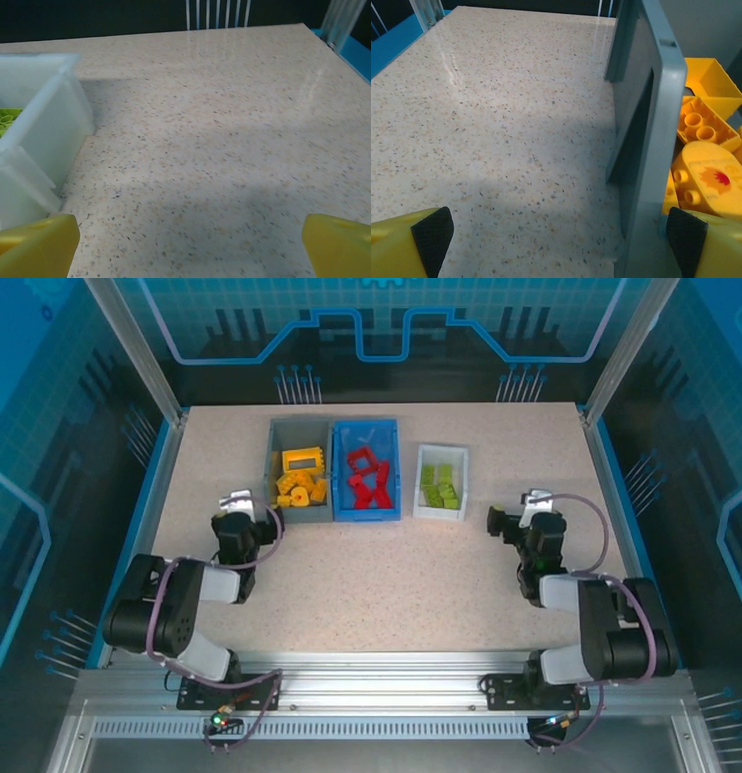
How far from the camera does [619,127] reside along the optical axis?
0.205 metres

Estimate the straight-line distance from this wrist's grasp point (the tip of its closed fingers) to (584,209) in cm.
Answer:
7.9

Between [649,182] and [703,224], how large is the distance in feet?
0.079

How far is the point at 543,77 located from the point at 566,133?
0.314ft

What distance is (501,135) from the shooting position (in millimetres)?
212

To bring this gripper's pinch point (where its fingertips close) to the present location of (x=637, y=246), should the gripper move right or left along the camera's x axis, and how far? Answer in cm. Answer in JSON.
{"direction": "right", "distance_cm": 3.4}

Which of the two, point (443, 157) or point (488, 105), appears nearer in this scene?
point (443, 157)

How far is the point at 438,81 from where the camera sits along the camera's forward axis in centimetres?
26.6

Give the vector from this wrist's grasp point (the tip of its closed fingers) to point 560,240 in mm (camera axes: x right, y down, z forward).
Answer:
(2, 34, 59)

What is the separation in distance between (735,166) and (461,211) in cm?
19.4

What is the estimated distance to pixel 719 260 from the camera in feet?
0.212

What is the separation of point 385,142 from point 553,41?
252 mm

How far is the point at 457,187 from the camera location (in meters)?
0.177

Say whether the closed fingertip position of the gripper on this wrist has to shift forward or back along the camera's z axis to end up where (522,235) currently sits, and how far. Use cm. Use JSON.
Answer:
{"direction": "forward", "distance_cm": 6.1}

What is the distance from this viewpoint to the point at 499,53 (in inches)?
12.16

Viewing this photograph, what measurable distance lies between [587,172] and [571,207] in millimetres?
34

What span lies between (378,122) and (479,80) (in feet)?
0.362

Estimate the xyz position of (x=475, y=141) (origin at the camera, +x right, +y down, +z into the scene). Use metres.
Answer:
(-0.075, 0.002, 0.208)

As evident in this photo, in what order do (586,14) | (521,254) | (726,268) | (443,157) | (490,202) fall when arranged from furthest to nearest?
(586,14) → (443,157) → (490,202) → (521,254) → (726,268)

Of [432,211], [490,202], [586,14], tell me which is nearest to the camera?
[432,211]

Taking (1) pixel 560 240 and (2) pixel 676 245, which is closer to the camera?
(2) pixel 676 245

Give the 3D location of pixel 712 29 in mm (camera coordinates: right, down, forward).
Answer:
(158, -111, 226)

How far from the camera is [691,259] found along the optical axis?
0.077 meters

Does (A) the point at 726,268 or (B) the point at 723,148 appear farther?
(B) the point at 723,148

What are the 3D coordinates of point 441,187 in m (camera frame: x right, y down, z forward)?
(-0.090, 0.038, 0.176)

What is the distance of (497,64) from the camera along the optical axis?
29.2cm

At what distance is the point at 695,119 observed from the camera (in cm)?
18.5
